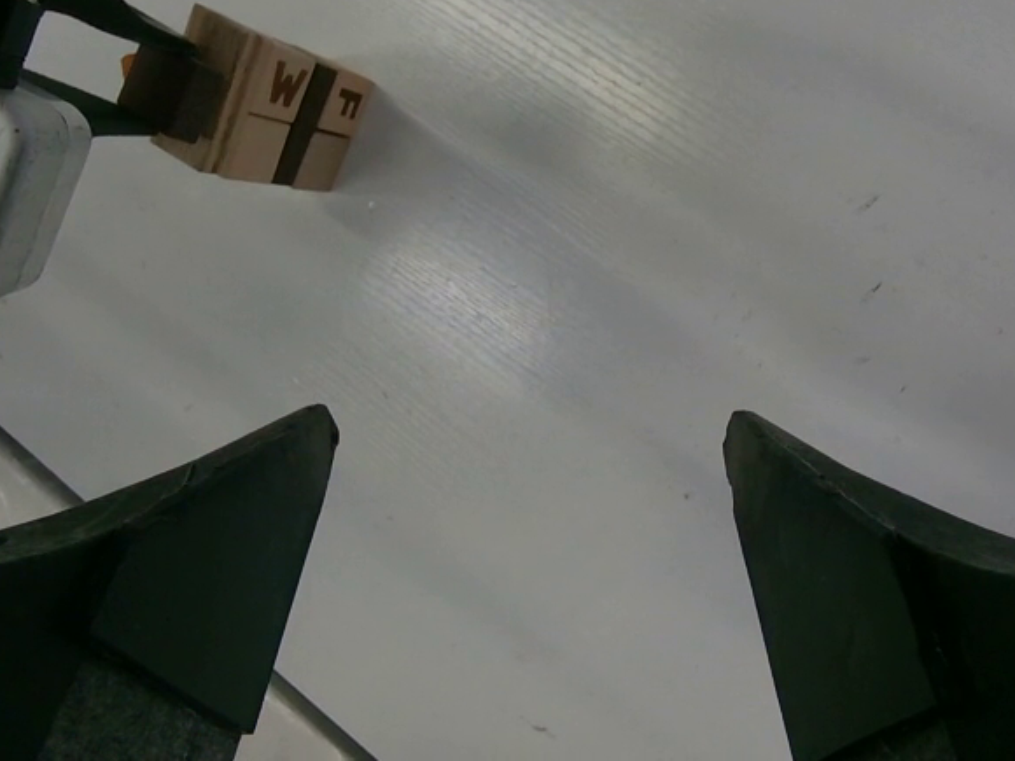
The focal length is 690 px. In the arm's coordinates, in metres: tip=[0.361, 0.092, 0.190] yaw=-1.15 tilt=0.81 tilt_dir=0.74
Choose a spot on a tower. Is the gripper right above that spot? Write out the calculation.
Tower: at (266, 114)
Where the gripper would land: (663, 334)
Error right in the picture ≈ -0.161 m
Error up in the picture ≈ 0.096 m
Picture right, in the arm's axes = (cos(yaw), sin(yaw)) = (cos(-1.15), sin(-1.15)) = (0.408, -0.913)
Picture up, in the arm's axes = (-sin(yaw), cos(yaw)) = (0.913, 0.408)
Move = error right × picture right + error up × picture up = -0.161 × (0.408, -0.913) + 0.096 × (0.913, 0.408) = (0.022, 0.186) m
New position = tip + move = (0.361, 0.092) + (0.022, 0.186) = (0.383, 0.278) m
Length of the move = √(0.022² + 0.186²) = 0.187 m
Lined up (within 0.02 m)? 0.187 ≥ 0.02, so no
